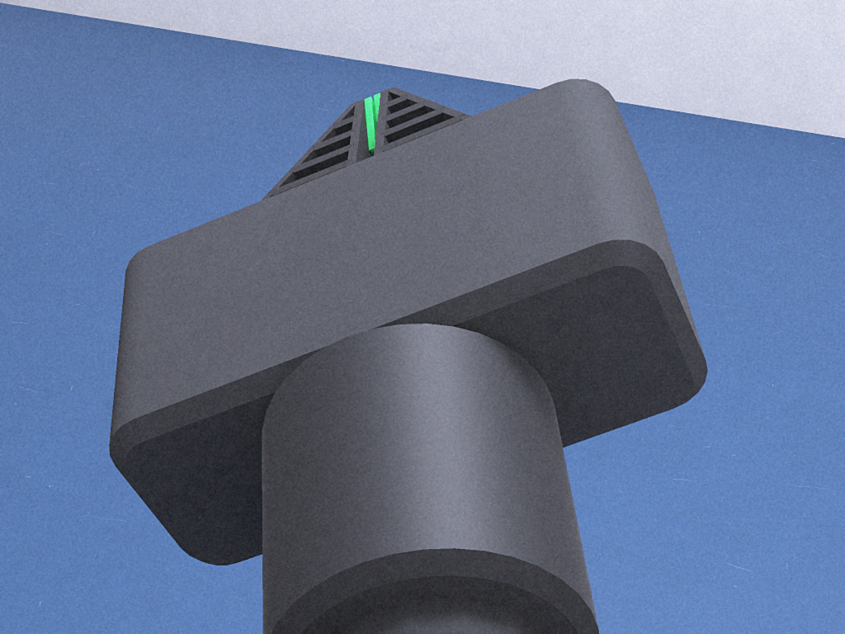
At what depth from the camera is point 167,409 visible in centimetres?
32.3

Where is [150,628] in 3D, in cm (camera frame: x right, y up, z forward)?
(-25.3, -29.0, 156.9)

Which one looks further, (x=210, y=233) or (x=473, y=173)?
(x=210, y=233)

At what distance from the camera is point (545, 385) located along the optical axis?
1.041 feet

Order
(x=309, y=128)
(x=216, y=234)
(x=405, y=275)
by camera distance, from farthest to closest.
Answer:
(x=309, y=128) → (x=216, y=234) → (x=405, y=275)

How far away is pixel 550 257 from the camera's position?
0.308m

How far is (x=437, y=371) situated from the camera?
29.7cm

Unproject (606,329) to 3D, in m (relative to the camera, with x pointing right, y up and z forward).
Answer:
(0.034, -0.002, 0.315)

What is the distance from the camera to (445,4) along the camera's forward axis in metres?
2.600

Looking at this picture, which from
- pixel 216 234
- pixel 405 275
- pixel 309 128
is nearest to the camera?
pixel 405 275

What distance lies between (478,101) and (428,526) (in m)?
2.334

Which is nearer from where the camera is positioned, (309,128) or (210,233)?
(210,233)

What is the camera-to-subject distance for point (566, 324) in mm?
313

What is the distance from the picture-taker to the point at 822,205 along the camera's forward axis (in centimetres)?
230.2

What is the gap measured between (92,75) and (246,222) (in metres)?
2.354

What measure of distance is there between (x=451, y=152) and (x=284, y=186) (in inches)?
2.12

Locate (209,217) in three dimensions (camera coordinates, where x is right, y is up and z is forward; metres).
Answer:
(-0.284, 0.132, 2.248)

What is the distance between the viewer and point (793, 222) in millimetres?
2261

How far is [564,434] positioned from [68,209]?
2001mm

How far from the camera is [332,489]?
28.0 centimetres

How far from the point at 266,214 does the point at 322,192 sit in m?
0.013

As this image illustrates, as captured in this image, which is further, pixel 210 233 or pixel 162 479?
pixel 210 233
